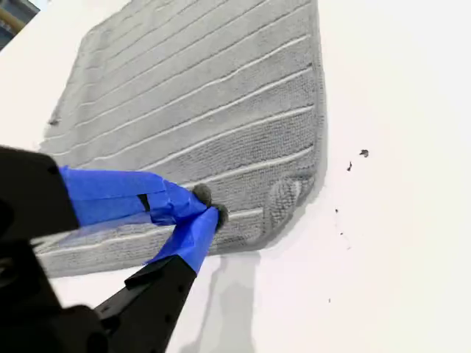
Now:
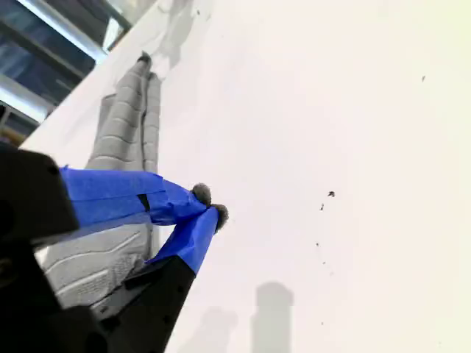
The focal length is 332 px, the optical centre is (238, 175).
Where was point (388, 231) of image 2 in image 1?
[428, 210]
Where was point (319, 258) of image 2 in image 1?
[336, 226]
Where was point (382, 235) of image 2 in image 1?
[419, 214]
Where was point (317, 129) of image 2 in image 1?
[361, 72]
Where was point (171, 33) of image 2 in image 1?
out of view
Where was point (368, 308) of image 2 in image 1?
[385, 294]
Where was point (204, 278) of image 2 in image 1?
hidden
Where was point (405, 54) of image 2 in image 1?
out of view
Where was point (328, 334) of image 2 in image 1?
[332, 313]
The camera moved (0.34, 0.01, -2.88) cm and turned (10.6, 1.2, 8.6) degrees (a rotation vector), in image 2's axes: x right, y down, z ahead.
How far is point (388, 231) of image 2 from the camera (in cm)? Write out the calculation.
Match in image 1: (428, 210)
Lens distortion: small
Corrected for the turn = (428, 210) rotated by (-10.6, -1.2, -8.6) degrees = (432, 244)
Shift in x = 432 − 388 = 44 px
Pixels from centre = 432 − 238 = 194 px
Depth = (focal length × move right − pixels from centre × move ahead) ÷ shift = (332 × 0.34 − 194 × (-2.88)) ÷ 44 = (112.88 − (-558.72)) ÷ 44 = 671.6 ÷ 44 = 15.3 cm
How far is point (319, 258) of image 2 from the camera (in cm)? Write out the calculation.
Match in image 1: (336, 226)
Lens distortion: small
Corrected for the turn = (336, 226) rotated by (-10.6, -1.2, -8.6) degrees = (344, 275)
Shift in x = 344 − 319 = 25 px
Pixels from centre = 344 − 238 = 106 px
Depth = (focal length × move right − pixels from centre × move ahead) ÷ shift = (332 × 0.34 − 106 × (-2.88)) ÷ 25 = (112.88 − (-305.28)) ÷ 25 = 418.16 ÷ 25 = 16.7 cm
